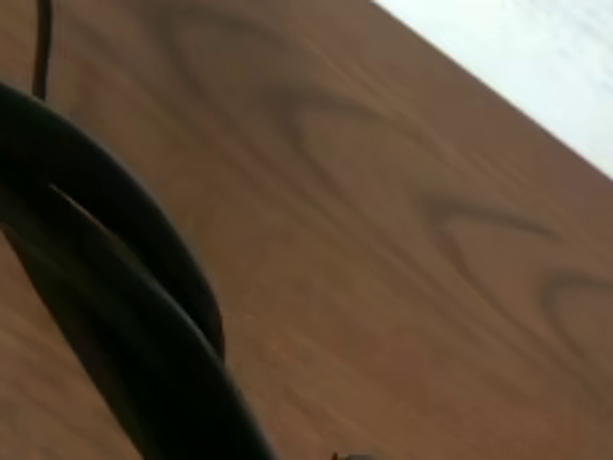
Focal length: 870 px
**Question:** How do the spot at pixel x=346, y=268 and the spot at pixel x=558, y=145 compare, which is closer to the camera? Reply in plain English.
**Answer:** The spot at pixel x=346, y=268, by the look of it.

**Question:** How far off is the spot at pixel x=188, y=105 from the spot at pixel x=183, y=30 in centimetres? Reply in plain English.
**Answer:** About 4.5 centimetres.

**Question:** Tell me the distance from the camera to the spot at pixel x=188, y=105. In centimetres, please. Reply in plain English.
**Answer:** 47.2 centimetres or so.

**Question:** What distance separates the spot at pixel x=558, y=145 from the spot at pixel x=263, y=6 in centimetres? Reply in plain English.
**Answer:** They're about 22.5 centimetres apart.

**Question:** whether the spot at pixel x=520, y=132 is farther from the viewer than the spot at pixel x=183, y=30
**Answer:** yes

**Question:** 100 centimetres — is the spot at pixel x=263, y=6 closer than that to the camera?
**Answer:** yes

